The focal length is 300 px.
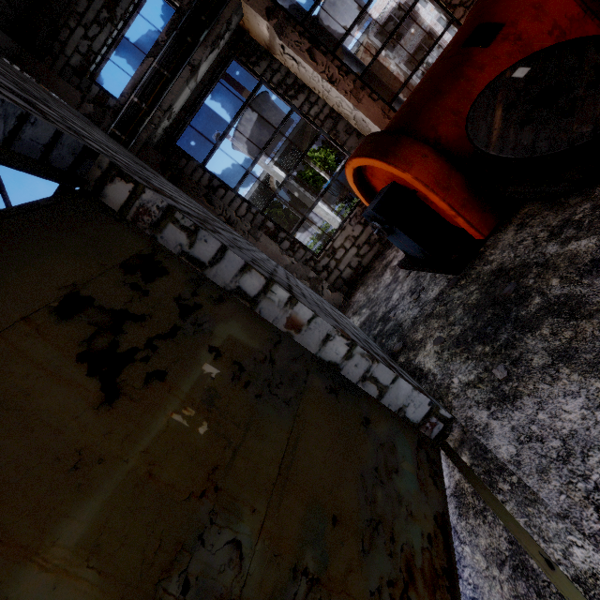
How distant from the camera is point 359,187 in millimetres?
6043

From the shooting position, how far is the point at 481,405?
9.26 feet

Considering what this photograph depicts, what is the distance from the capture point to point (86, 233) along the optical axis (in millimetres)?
2109

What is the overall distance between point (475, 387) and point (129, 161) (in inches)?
190

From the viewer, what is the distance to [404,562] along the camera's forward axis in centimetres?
193

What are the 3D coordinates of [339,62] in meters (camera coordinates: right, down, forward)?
(1.08, -6.44, 8.12)

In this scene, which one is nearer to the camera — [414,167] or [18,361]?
[18,361]

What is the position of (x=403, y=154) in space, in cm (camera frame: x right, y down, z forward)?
(147, -207, 426)

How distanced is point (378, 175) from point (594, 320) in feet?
13.3

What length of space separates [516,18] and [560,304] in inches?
169

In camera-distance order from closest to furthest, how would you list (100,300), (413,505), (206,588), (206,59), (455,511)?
(206,588) < (100,300) < (413,505) < (455,511) < (206,59)

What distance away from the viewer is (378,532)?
195cm

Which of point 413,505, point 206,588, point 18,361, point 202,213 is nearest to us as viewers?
point 206,588

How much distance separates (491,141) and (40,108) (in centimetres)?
435

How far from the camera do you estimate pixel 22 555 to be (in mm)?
1088

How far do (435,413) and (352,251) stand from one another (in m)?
6.53

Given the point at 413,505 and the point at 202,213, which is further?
the point at 202,213

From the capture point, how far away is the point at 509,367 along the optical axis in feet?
9.36

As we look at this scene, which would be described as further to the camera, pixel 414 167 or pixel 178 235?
pixel 414 167

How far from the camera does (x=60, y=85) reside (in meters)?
7.31

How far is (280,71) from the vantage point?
8.04 m

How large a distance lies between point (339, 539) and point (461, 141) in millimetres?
4946

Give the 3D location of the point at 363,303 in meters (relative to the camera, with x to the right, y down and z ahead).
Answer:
(1.56, 0.08, 7.38)
